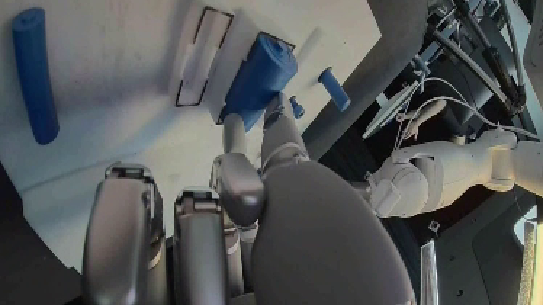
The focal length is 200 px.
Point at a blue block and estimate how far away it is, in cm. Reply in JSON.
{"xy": [260, 76], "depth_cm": 11.3}
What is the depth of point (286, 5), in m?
0.12
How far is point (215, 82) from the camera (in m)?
0.12
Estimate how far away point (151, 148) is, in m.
0.14
